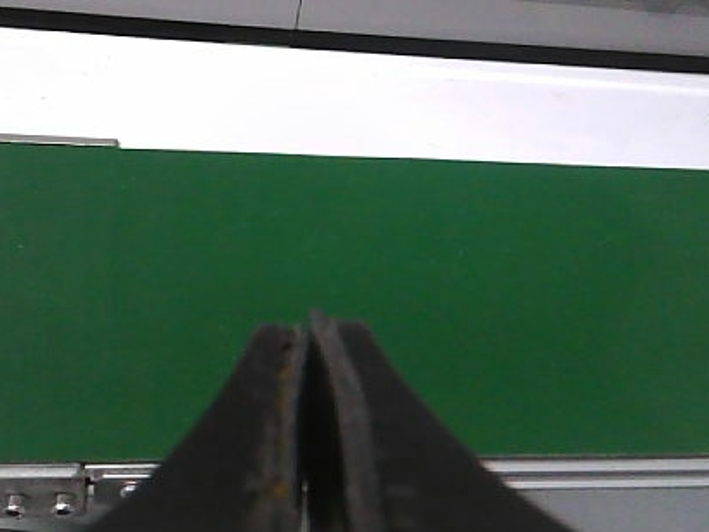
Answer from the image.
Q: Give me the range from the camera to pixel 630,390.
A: 33.3 centimeters.
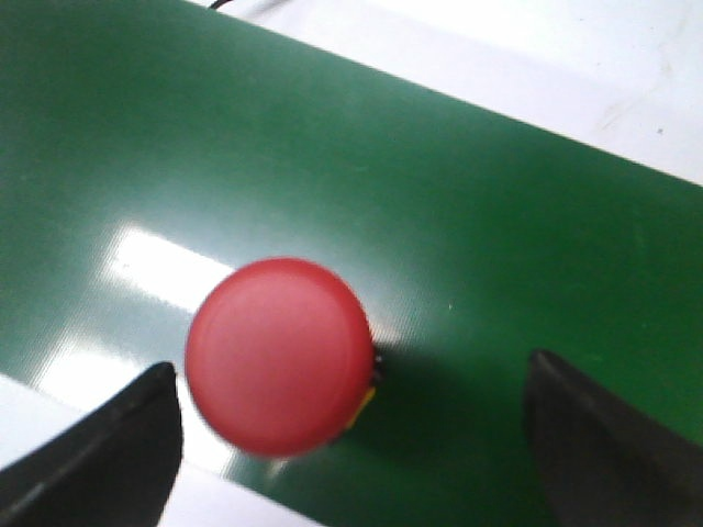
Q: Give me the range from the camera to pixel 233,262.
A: 18.6 centimeters.
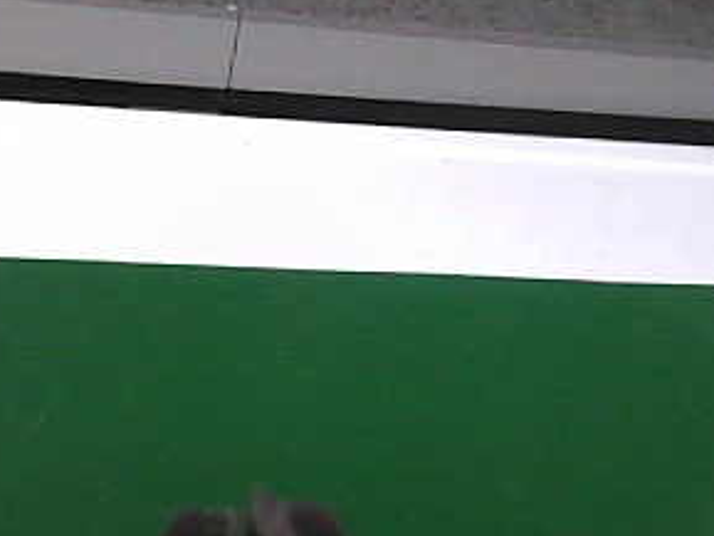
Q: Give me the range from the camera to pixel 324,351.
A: 36.8 centimeters.
